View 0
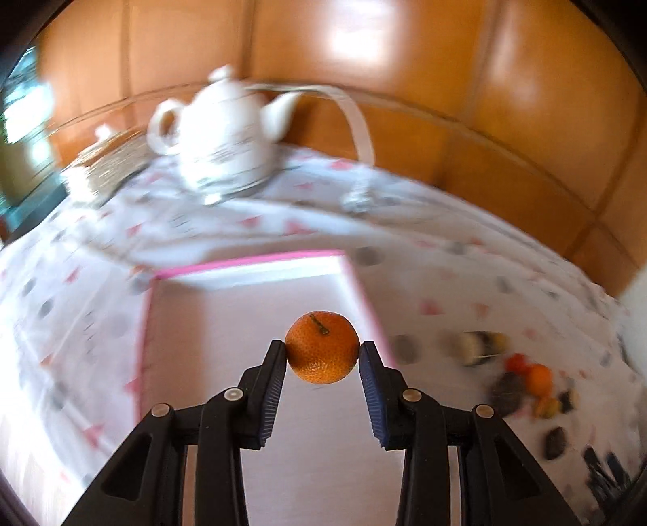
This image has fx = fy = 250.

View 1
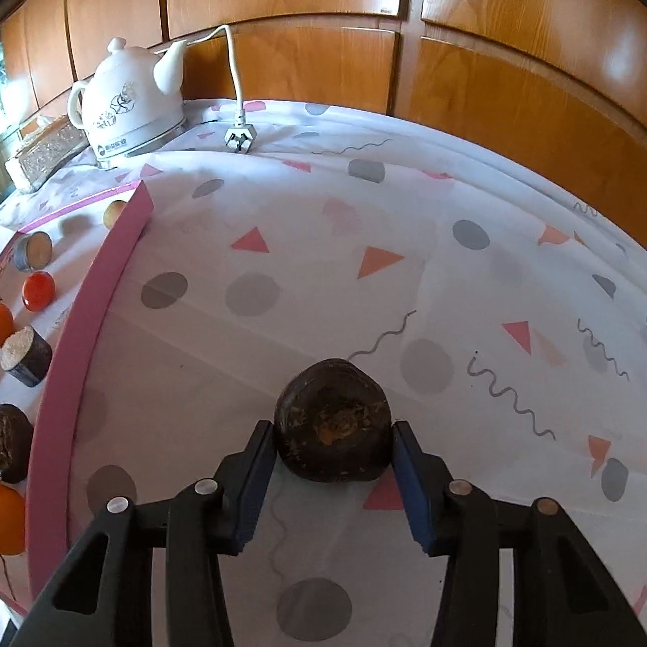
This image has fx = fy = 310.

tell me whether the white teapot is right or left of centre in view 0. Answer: Left
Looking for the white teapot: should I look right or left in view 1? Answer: Left
